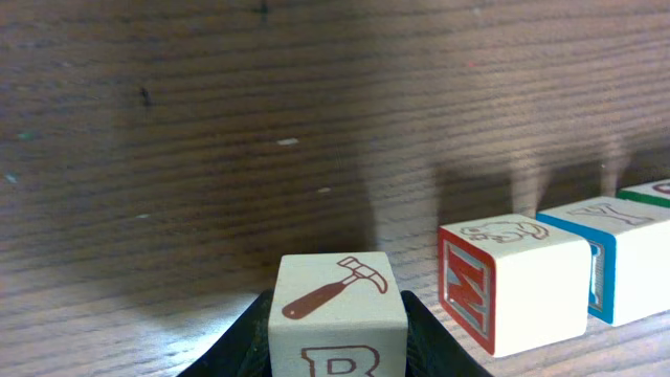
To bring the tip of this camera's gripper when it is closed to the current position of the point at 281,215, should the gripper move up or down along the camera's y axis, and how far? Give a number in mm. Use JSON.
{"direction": "up", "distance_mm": 26}

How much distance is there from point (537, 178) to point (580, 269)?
38mm

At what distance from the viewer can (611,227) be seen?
99 millimetres

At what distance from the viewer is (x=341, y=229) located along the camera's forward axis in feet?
0.347

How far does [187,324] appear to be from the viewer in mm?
100

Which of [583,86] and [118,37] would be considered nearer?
[118,37]

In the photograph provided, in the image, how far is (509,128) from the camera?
0.370ft

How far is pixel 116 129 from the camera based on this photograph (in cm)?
8.6

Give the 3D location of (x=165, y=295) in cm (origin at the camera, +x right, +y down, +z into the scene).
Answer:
(-4.9, 3.1, 9.7)

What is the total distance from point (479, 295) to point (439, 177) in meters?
0.038

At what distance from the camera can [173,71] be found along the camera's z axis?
0.285 ft

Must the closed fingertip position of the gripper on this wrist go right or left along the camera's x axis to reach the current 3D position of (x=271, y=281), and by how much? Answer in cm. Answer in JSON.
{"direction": "left", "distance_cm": 1.9}

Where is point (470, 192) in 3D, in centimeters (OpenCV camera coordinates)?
(4.5, 0.1, 11.4)

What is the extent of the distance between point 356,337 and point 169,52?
8.3 cm

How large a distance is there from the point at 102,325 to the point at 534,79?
152 mm

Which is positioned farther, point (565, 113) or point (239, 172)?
point (565, 113)

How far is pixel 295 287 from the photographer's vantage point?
0.084m

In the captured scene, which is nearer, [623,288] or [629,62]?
[623,288]

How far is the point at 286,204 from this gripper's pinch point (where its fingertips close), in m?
0.033

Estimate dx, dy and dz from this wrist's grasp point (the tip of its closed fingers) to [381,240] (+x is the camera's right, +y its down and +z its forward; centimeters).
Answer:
(1.5, -1.7, 1.4)

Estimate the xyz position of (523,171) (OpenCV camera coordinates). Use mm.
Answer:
(65, -6, 117)

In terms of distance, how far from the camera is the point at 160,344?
3.90 inches

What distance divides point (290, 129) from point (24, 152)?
0.066m

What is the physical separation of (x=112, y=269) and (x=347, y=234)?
0.219ft

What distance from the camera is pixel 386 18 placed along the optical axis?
9.7cm
